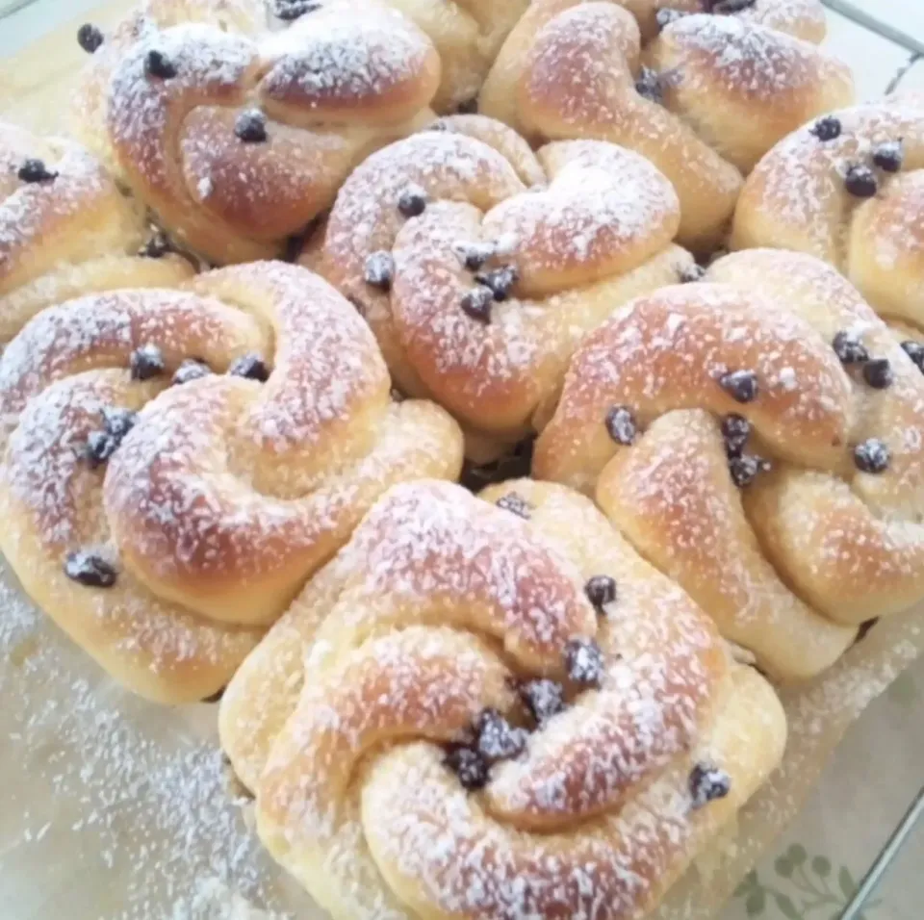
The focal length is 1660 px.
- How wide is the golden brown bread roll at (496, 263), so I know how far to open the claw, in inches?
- 3.3in
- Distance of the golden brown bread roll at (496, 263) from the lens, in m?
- 0.406m
